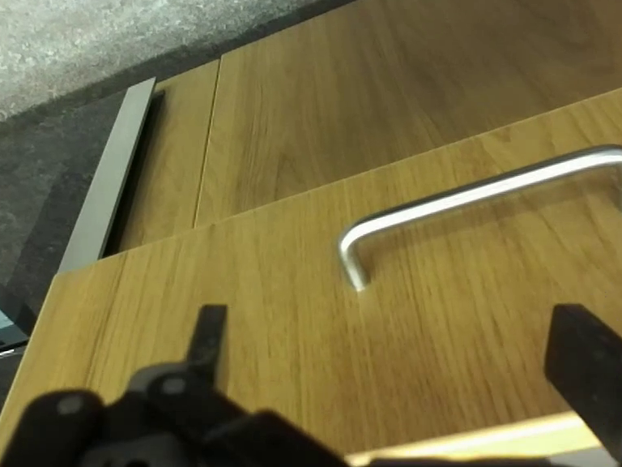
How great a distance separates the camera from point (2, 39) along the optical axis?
0.941 meters

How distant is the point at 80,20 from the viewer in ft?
3.066

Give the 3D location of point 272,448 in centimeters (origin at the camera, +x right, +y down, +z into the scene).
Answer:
(-0.6, 3.3, 8.9)

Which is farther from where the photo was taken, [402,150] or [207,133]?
[207,133]

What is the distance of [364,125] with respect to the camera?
1.938 feet

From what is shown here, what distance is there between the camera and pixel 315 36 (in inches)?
31.32

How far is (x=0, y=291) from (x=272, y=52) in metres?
0.476

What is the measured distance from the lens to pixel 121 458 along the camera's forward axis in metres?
0.108

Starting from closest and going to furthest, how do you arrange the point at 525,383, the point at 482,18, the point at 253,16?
the point at 525,383
the point at 482,18
the point at 253,16

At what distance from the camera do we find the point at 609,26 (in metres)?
0.574

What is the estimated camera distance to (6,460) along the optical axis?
9.0 centimetres

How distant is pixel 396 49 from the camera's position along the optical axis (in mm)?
689

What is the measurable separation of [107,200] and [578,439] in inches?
20.68

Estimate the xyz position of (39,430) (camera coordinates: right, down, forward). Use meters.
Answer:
(-0.046, 0.034, 0.097)

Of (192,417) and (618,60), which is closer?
(192,417)

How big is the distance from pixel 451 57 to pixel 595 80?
15.6cm

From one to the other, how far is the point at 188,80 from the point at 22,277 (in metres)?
0.405

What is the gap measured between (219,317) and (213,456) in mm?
56

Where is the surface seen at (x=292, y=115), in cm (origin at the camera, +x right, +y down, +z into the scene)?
(-2.1, -12.9, 65.6)

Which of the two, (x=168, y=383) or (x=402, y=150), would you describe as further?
(x=402, y=150)

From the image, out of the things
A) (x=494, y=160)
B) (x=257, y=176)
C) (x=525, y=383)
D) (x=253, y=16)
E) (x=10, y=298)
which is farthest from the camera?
(x=253, y=16)

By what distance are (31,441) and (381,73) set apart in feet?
2.012

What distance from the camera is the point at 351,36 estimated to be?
75.7 centimetres
